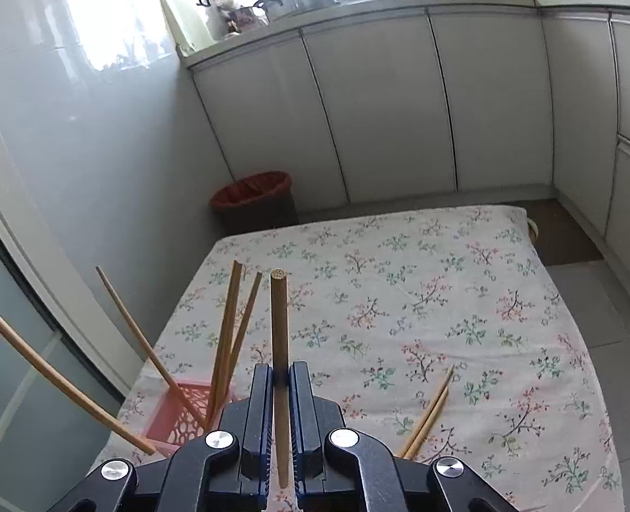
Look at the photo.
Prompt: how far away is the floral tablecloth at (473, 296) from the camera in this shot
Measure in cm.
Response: Roughly 42 cm.

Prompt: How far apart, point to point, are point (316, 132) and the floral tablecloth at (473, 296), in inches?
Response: Roughly 33 in.

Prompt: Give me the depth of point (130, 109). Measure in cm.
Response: Roughly 70 cm.

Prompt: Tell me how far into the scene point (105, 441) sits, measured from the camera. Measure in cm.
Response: Roughly 40 cm.

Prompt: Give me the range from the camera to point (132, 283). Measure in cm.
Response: Roughly 67 cm.

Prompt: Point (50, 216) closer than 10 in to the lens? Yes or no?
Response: No.

